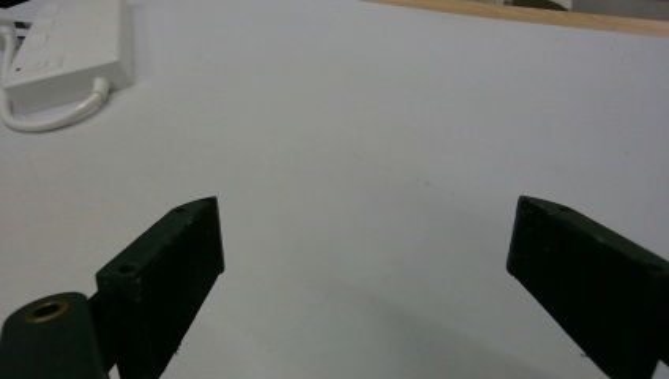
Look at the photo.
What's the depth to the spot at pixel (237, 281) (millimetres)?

157 millimetres

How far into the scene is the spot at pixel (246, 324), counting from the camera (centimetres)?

14.3 centimetres

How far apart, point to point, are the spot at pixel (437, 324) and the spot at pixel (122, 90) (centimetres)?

30.0 centimetres

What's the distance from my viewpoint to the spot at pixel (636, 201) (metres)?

0.170 metres

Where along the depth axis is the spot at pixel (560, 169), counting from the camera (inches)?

7.4 inches

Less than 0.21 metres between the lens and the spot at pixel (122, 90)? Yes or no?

no

